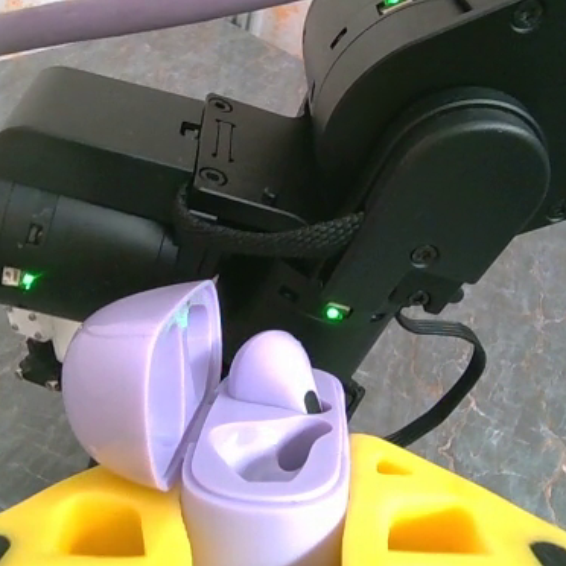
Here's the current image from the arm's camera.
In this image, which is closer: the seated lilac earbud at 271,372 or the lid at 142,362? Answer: The lid, it seems.
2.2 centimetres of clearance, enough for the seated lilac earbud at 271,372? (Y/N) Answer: Y.
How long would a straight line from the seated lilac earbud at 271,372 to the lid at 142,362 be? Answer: They're about 2.6 centimetres apart.
